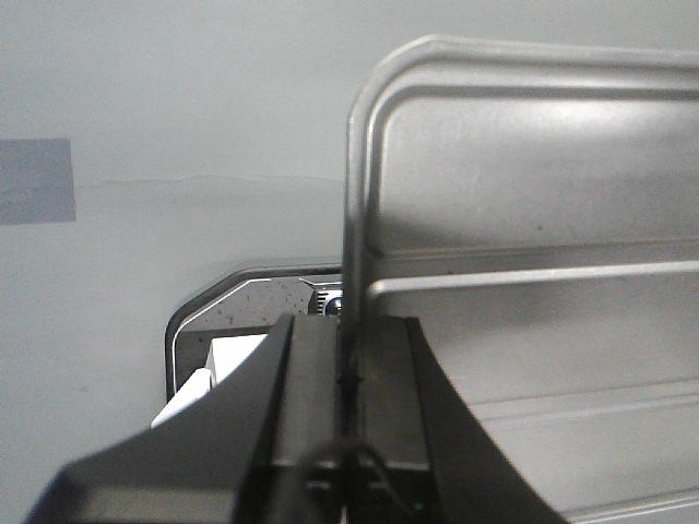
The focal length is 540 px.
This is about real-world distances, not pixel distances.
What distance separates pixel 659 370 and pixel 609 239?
2.29 inches

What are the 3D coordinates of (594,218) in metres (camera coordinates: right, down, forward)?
(0.080, -0.006, 0.169)

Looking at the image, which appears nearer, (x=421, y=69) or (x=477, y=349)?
(x=421, y=69)

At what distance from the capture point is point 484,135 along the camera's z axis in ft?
0.488

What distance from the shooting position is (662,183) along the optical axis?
166mm

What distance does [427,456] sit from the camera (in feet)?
0.266

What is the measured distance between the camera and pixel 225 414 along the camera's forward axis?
8.7 cm

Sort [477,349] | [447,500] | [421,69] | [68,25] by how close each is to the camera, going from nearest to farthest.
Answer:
[447,500]
[421,69]
[477,349]
[68,25]

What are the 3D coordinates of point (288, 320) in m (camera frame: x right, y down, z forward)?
(-0.011, 0.019, 0.124)

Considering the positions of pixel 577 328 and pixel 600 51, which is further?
pixel 577 328

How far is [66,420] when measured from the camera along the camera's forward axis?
3.084 feet

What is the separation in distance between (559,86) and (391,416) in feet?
0.330

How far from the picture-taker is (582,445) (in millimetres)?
198

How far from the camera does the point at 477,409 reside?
176 millimetres

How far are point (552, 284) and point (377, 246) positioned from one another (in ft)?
0.191

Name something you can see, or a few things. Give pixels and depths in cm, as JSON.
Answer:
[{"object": "silver tray", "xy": [524, 186], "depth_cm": 15.9}]

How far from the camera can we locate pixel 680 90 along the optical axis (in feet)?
0.503

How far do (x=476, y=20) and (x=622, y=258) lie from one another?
3.199ft
